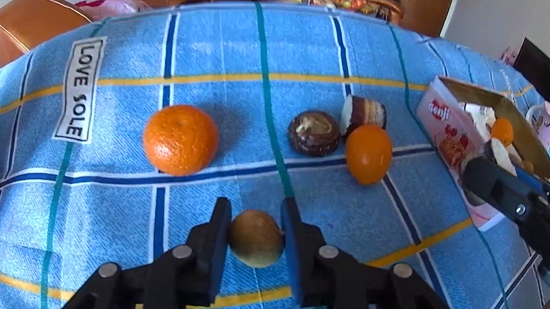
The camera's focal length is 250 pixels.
### If the camera faces along -z, as in OpenGL, which would have the larger z coordinate, the dark brown fruit @ column 313, row 131 or the round brown fruit @ column 257, row 243?
[a] the round brown fruit [b] the dark brown fruit
[a] the round brown fruit

### If the orange @ column 180, row 135 and the dark brown fruit @ column 313, row 131 swapped places, on which side of the orange @ column 180, row 135 would the dark brown fruit @ column 313, row 131 then be in the image, left or right?
[a] right [b] left
[b] left

### To slide the dark brown fruit @ column 313, row 131 away from the orange @ column 180, row 135, which way should I push it, right or left, from the camera's view?
[a] right [b] left
[a] right

